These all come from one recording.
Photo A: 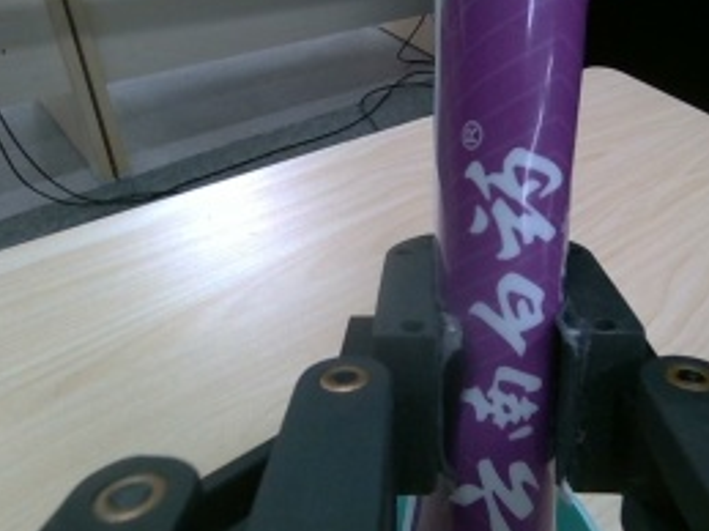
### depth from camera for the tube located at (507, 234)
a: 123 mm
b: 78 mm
b: 78 mm

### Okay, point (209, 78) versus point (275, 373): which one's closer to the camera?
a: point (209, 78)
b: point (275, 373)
b: point (275, 373)

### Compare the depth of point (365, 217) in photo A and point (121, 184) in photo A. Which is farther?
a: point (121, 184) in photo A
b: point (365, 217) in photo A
a: point (121, 184) in photo A

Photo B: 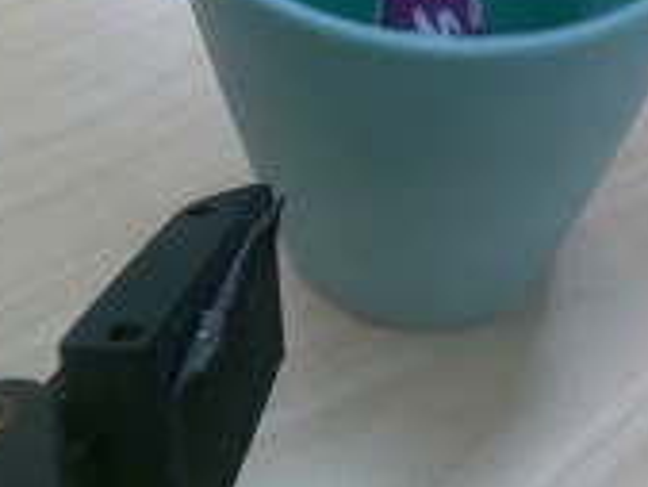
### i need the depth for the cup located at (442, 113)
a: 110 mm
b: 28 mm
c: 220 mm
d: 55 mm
a: 110 mm

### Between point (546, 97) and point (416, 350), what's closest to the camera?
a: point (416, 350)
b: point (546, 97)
b: point (546, 97)

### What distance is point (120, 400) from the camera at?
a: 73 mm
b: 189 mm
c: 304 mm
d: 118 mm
a: 73 mm

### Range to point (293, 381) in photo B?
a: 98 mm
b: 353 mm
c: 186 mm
c: 186 mm

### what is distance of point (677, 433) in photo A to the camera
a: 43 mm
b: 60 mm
b: 60 mm

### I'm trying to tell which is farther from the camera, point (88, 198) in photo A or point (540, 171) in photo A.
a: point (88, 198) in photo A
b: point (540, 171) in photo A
a: point (88, 198) in photo A

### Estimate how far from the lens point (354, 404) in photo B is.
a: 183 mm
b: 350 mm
a: 183 mm

